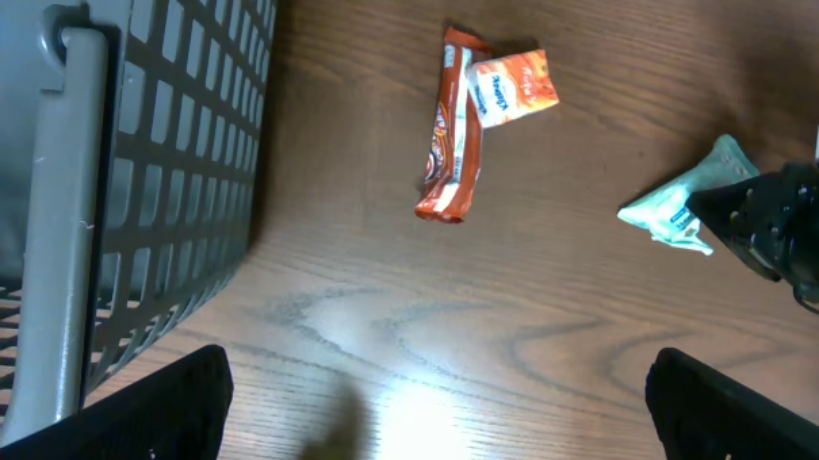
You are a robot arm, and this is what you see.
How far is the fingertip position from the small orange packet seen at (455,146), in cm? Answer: approximately 29.7 cm
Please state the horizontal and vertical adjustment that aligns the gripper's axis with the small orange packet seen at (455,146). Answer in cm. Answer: 1.6 cm to the right / 4.0 cm down
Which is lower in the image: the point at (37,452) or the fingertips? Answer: the point at (37,452)
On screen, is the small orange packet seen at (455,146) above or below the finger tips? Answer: above
